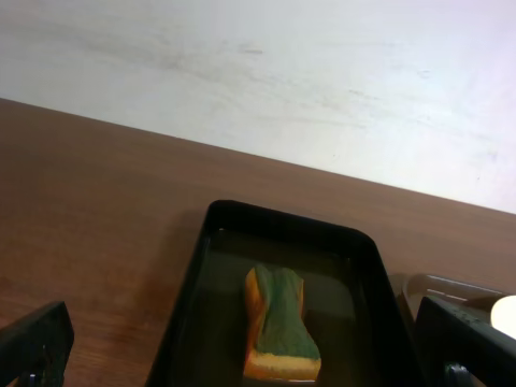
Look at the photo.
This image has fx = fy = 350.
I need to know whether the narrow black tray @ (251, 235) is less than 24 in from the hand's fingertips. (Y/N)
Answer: Y.
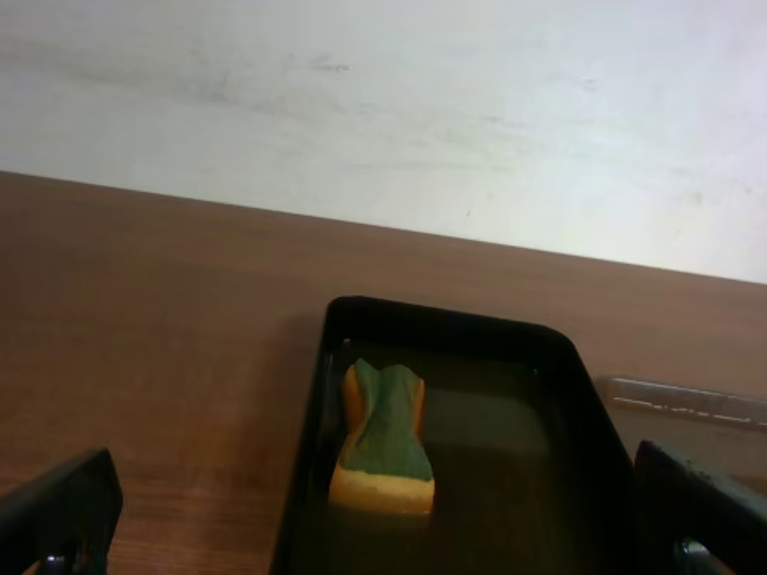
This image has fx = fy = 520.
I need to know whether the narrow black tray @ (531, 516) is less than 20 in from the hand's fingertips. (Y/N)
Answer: Y.
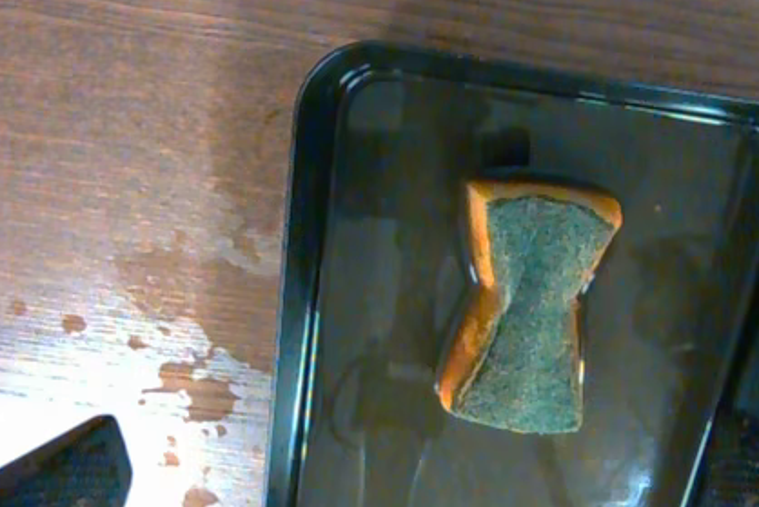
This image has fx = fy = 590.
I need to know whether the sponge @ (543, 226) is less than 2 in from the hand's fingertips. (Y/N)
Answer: N.
